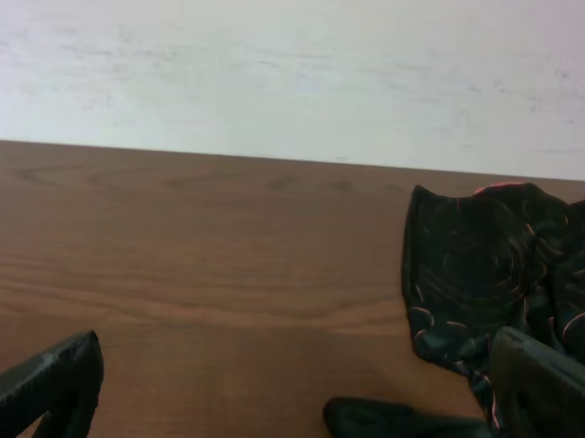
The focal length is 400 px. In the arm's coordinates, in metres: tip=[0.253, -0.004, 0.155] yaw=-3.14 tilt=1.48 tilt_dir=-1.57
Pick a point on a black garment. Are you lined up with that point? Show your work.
Black garment: pixel (560, 269)
Spot straight below the gripper: below the picture
Offset right in the picture ~ 0.255 m
Offset up in the picture ~ 0.235 m
Picture right, in the arm's axes = (cos(yaw), sin(yaw)) = (cos(-3.14), sin(-3.14)) = (-1.000, -0.002)
Picture up, in the arm's axes = (-sin(yaw), cos(yaw)) = (0.002, -1.000)
Move = offset right * picture right + offset up * picture up = 0.255 * (-1.000, -0.002) + 0.235 * (0.002, -1.000) = (-0.255, -0.236) m
Goal = tip + move = (0.253, -0.004) + (-0.255, -0.236) = (-0.002, -0.240) m
Length of the move = sqrt((-0.255)**2 + (-0.236)**2) = 0.347 m
Lined up (within 0.02 m)? 0.347 >= 0.02, so no
